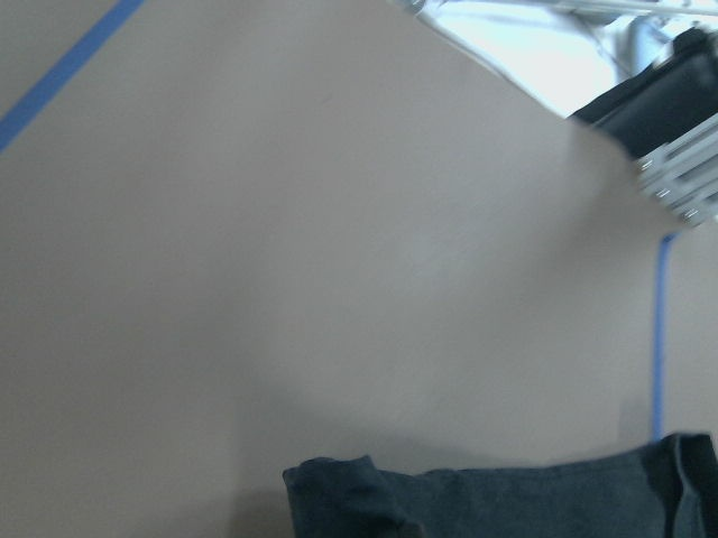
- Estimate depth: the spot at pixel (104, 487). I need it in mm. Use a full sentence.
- The spot at pixel (104, 487) has a depth from the camera of 197 millimeters.
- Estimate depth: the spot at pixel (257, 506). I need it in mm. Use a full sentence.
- The spot at pixel (257, 506) has a depth from the camera of 216 millimeters.
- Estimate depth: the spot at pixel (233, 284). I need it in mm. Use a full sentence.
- The spot at pixel (233, 284) has a depth from the camera of 248 millimeters.
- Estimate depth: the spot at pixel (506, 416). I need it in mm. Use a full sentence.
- The spot at pixel (506, 416) has a depth from the camera of 280 millimeters.
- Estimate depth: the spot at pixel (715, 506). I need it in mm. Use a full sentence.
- The spot at pixel (715, 506) has a depth from the camera of 312 millimeters.
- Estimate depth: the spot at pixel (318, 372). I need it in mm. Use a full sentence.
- The spot at pixel (318, 372) has a depth from the camera of 248 millimeters.
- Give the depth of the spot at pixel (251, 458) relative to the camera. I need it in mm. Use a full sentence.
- The distance from the camera to the spot at pixel (251, 458) is 222 millimeters.
